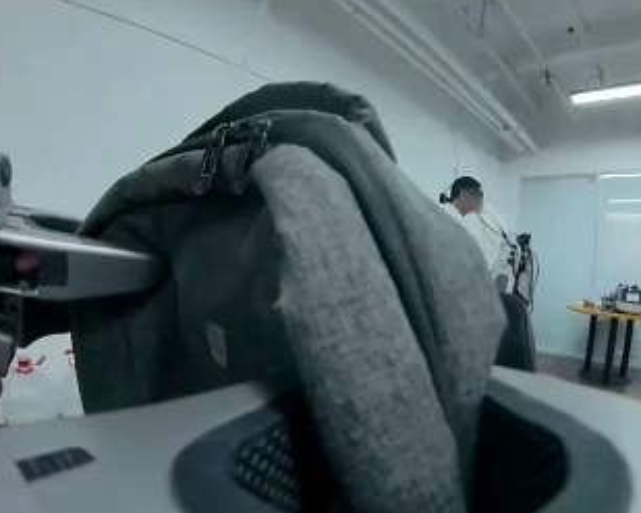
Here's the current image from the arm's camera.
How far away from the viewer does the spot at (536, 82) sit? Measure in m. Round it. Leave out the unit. 2.8
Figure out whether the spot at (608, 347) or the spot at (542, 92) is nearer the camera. spot at (608, 347)
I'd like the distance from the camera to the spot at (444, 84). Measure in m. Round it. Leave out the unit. 2.2
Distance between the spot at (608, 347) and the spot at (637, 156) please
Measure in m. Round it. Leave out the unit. 2.2
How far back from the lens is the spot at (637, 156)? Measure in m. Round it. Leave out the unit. 2.3
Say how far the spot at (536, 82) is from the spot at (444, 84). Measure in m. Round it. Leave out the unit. 1.7
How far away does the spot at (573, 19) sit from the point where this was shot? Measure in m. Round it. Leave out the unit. 1.9
